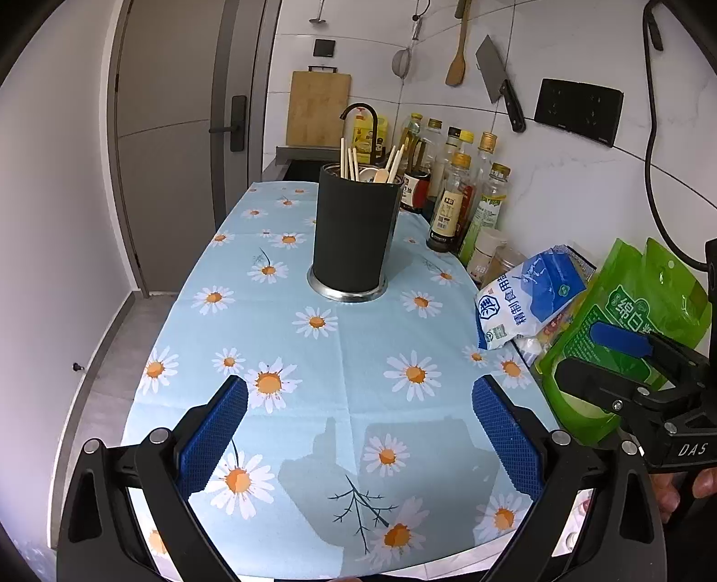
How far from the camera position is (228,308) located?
0.34m

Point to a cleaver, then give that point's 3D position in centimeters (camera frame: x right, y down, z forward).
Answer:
(497, 79), at (28.3, -44.1, 40.1)

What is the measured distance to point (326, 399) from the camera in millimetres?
256

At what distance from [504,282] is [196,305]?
0.43 metres

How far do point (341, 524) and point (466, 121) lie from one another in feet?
2.56

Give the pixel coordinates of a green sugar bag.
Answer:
[655,292]

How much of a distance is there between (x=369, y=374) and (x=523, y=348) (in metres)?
0.22

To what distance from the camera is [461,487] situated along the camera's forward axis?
191 millimetres

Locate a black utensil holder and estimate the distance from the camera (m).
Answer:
(354,233), 0.332 m

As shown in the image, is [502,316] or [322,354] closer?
[322,354]

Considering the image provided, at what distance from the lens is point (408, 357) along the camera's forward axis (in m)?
0.31

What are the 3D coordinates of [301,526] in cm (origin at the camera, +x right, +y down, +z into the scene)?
(-4.4, 17.7, 15.4)

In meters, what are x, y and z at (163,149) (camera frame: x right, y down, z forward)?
(-0.984, -0.724, 1.032)

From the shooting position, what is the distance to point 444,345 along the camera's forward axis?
0.34 metres

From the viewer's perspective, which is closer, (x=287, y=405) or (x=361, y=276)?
(x=287, y=405)

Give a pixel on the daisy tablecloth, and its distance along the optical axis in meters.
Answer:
(315,360), 0.293 meters

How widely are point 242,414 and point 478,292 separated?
38.1 cm

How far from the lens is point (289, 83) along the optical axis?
3.166ft

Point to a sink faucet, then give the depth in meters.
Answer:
(374, 136), 1.036 meters

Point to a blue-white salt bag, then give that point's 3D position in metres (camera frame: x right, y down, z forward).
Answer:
(529,297), at (0.233, 0.007, 0.333)

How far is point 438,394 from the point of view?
0.905 ft

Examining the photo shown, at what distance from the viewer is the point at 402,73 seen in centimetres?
87.4

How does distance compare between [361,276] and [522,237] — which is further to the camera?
[522,237]
